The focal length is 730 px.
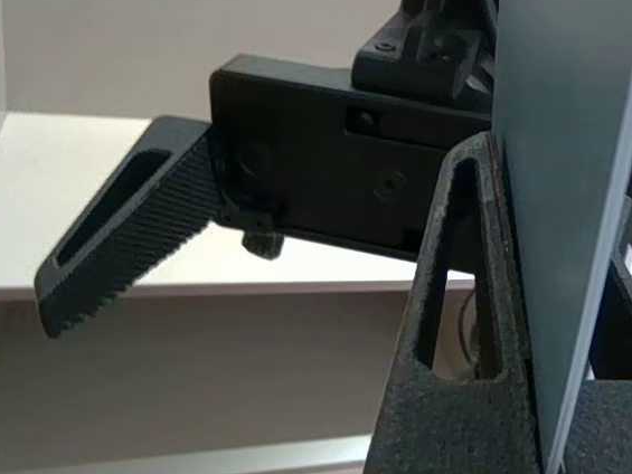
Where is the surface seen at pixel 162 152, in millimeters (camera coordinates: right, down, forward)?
(-40, -23, 201)

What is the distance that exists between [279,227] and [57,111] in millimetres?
1051

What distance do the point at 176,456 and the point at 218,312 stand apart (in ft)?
1.038

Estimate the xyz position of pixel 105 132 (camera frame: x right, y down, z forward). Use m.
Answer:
(-0.314, -0.160, 1.150)

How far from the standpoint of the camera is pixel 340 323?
4.466 ft

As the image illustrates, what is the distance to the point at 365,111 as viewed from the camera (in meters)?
0.194

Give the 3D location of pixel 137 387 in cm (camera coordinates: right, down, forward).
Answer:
(-26.3, 22.2, 115.5)

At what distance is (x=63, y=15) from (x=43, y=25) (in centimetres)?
3.2

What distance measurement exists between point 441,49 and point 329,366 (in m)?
1.106

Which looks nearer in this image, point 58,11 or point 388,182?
point 388,182

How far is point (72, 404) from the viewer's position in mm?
1108

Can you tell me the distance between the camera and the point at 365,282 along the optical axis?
0.933 meters

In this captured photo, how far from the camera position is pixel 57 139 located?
1.112 m

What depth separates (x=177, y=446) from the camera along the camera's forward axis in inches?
42.30

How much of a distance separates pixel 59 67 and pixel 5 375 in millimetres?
454

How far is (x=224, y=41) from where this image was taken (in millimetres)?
1164

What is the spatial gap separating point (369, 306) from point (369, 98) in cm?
124.6

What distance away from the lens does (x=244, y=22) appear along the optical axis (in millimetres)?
1155

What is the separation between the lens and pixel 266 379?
1.215 meters
